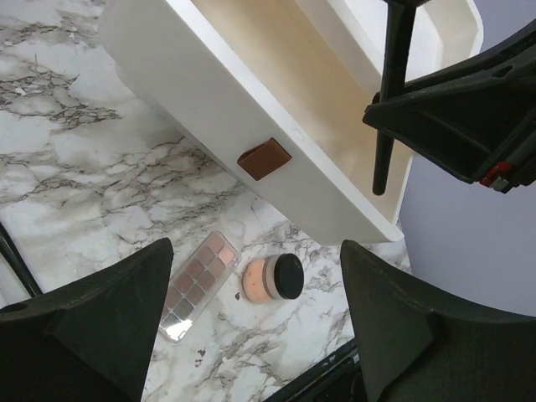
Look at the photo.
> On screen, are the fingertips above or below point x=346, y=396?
Above
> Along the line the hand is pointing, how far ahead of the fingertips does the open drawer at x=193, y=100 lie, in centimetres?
11.1
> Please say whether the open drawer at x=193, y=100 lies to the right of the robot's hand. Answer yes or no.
No
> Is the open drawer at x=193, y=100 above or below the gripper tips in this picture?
Above
